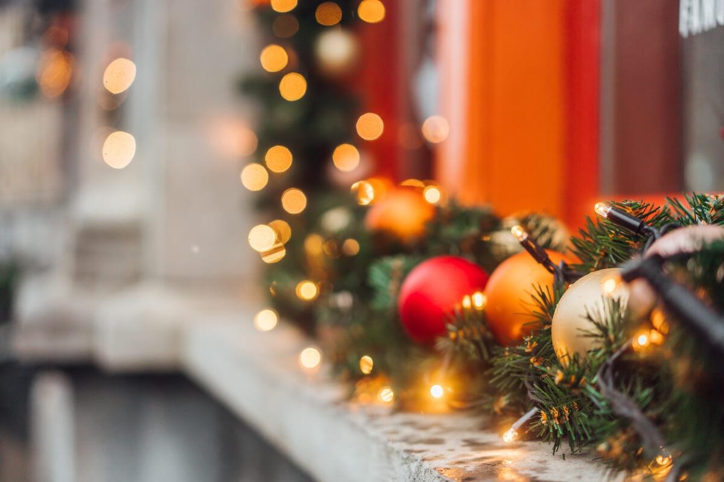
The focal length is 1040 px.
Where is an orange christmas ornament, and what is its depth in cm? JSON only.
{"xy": [515, 294], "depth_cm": 82.1}
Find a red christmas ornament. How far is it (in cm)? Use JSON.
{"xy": [435, 294], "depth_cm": 91.1}
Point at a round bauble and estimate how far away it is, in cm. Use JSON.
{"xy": [579, 310], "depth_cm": 71.3}
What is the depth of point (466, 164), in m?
1.360
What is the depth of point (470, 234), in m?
1.009
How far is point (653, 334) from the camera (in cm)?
66.5
